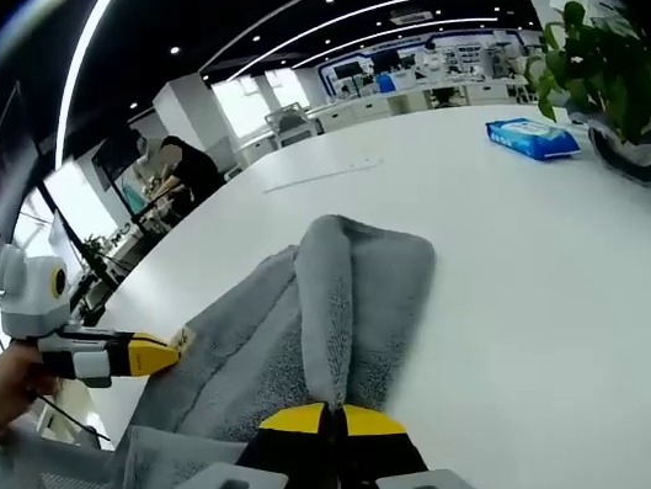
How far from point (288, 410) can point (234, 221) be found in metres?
0.493

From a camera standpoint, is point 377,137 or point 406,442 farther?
point 377,137

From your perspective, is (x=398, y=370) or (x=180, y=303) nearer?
(x=398, y=370)

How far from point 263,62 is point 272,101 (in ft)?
3.633

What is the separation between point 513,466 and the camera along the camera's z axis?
0.210 ft

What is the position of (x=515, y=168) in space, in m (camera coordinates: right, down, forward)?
(0.271, -0.122, 0.292)

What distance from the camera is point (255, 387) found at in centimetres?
13.3

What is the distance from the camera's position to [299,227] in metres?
0.369

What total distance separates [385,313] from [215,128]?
13.964ft

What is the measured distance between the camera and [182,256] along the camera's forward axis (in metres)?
0.504

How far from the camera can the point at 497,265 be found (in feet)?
0.577

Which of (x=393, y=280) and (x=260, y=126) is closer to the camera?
(x=393, y=280)

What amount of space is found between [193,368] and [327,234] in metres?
0.153

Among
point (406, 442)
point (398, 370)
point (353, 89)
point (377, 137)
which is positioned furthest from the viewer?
point (353, 89)

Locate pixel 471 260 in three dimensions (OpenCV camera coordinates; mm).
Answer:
(122, 10, 192)

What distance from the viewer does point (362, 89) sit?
4747 millimetres

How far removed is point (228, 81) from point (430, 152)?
5.689m

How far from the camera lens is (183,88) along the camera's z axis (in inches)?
117.99

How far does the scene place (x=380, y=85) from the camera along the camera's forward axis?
270.9 cm

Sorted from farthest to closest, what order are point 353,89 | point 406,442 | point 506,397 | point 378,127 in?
point 353,89
point 378,127
point 506,397
point 406,442

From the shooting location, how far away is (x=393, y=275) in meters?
0.188

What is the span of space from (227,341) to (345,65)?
19.151 ft

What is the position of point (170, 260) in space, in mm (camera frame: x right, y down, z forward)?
(-364, 27, 532)
